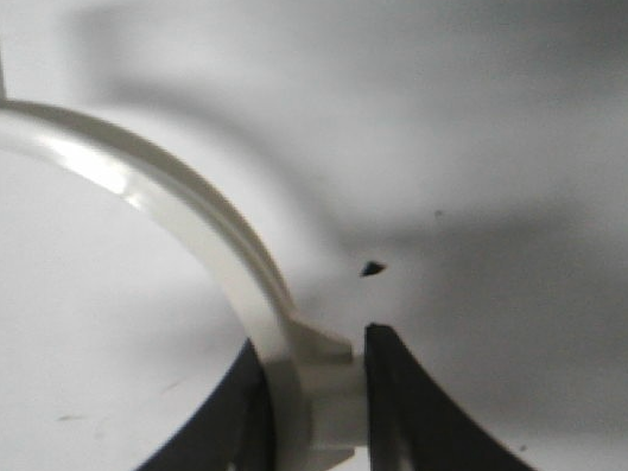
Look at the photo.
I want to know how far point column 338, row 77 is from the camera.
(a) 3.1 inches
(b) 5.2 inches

b

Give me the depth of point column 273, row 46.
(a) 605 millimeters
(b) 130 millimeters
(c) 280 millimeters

b

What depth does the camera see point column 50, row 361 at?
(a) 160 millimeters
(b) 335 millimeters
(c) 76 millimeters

a

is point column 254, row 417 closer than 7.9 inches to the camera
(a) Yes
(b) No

a

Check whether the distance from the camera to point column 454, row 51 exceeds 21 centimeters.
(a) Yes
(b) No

b

